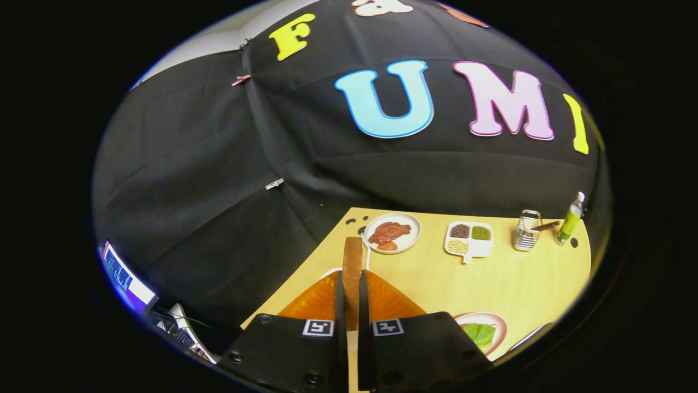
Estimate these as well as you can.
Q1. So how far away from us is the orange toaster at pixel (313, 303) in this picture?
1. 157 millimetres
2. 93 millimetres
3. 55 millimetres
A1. 2

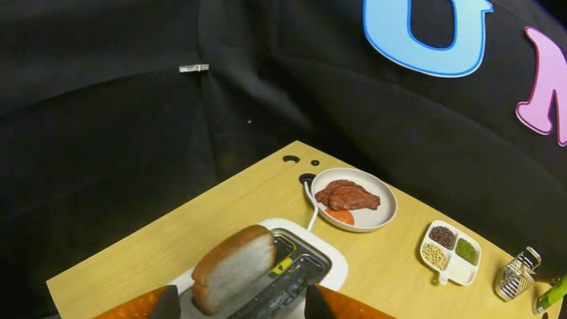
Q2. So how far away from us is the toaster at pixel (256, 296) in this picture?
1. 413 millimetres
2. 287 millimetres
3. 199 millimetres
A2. 3

